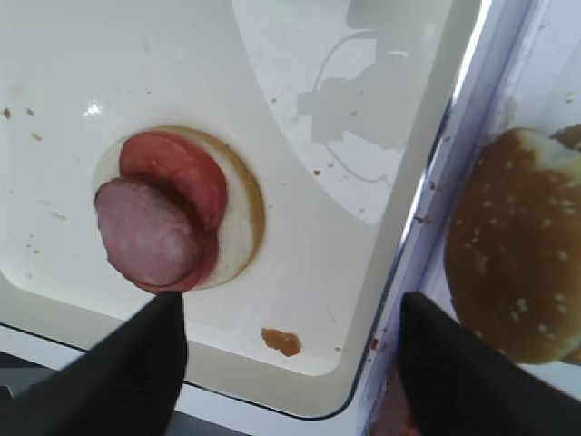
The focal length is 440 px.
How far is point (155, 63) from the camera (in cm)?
21.9
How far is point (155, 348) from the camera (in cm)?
9.6
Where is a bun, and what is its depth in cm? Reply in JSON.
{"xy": [513, 242], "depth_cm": 13.9}
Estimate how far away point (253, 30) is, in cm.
20.3
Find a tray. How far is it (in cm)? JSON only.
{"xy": [328, 93], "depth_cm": 20.7}
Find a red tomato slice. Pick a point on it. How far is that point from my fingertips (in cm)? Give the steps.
Where the fingertips would meet: at (292, 326), depth ≈ 11.9 cm
Red tomato slice: at (160, 154), depth ≈ 21.2 cm
Ahead = object depth − fingertip depth = 21.2 − 11.9 = 9.3 cm
Right of the fingertips ≈ -6.3 cm
Down from the fingertips ≈ -5.6 cm
Total distance = √(ahead² + right² + down²) = √(9.3² + (-6.3)² + (-5.6)²) = 12.6 cm
